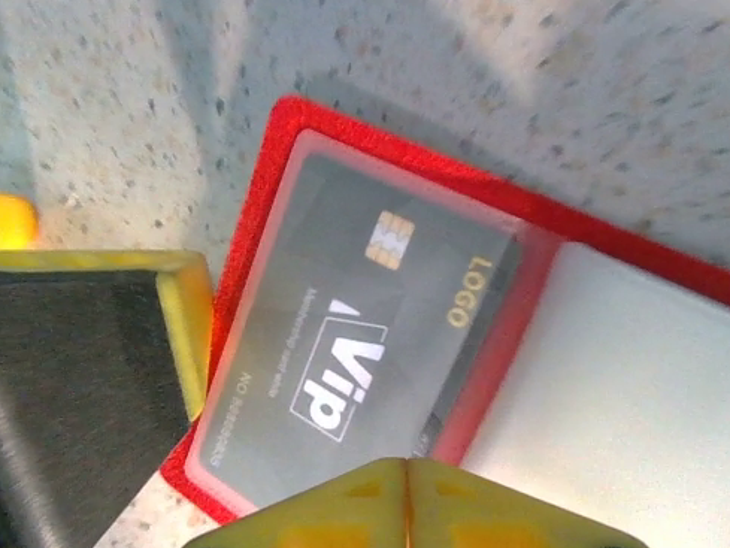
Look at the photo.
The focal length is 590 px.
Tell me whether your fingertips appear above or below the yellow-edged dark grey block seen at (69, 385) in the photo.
below
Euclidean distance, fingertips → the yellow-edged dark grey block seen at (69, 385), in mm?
60 millimeters
